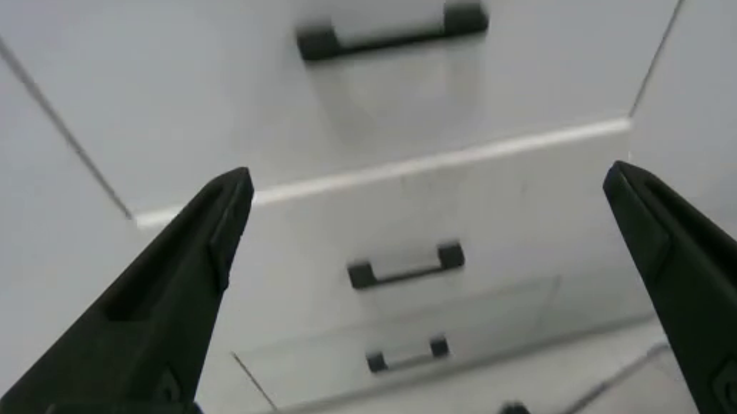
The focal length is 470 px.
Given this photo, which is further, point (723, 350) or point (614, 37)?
point (614, 37)

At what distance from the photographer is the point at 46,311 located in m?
0.36

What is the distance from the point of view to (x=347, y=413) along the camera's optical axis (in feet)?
2.28

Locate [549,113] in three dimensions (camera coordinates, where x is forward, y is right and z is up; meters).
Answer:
(0.327, 0.130, 0.067)

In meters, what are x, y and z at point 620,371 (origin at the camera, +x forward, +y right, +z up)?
(0.626, 0.353, -0.231)

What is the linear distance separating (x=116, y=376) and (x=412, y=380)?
0.63 metres

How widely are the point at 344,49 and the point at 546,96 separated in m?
0.15

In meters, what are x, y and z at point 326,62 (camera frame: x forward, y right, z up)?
(0.256, -0.023, 0.079)

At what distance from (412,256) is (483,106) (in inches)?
6.16

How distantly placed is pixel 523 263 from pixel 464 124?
207 mm

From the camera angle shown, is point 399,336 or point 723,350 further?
point 399,336

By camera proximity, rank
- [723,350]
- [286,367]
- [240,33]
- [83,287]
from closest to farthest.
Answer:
[723,350] < [240,33] < [83,287] < [286,367]

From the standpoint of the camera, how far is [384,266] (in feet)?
1.36

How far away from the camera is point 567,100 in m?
0.32

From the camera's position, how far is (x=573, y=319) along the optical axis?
604mm

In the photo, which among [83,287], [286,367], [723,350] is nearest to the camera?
[723,350]

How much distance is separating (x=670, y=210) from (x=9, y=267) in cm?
38.3

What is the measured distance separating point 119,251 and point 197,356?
278mm

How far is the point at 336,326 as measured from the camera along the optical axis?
1.560ft

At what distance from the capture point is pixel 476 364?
2.177ft

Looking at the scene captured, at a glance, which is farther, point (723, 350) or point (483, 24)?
point (483, 24)

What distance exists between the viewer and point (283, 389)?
0.56 meters

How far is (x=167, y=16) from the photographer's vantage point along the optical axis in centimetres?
23.3
